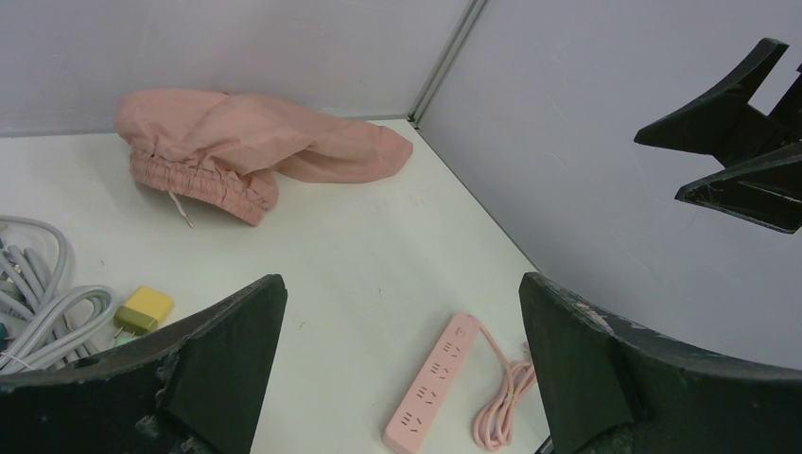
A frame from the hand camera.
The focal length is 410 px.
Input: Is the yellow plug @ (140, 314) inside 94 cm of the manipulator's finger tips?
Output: Yep
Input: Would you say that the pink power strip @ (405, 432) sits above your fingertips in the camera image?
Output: Nope
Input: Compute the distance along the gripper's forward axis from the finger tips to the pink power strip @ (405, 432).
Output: Roughly 0.037 m
